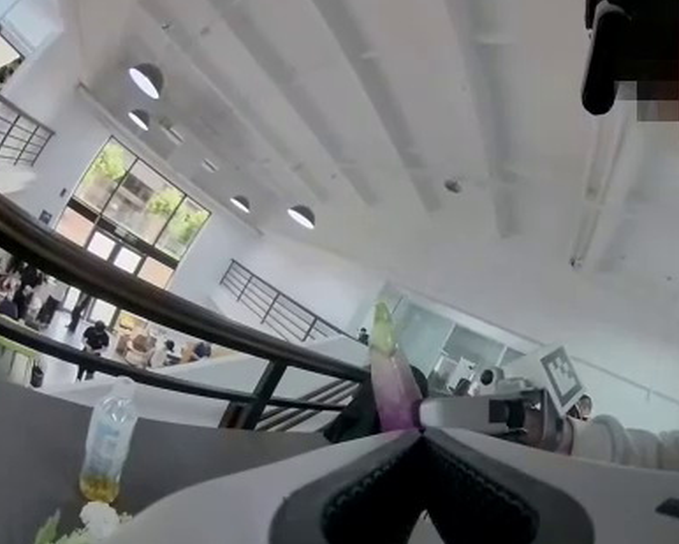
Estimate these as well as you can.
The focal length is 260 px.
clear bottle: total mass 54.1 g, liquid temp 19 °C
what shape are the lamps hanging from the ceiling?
They're dome-shaped, like upside-down bowls.

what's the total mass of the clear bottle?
The bottle's total mass is 54.1 g.

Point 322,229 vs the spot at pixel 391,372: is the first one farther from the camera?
yes

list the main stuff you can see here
A gripper, a purple and green object by its jaws, a plastic bottle, dark railings, ceiling lamps, tall windows and some people below.

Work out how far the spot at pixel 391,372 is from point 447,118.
around 3.3 metres

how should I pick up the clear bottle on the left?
Grip it gently around the middle so the thin plastic doesn't crush, and keep it upright since there's some liquid in it.

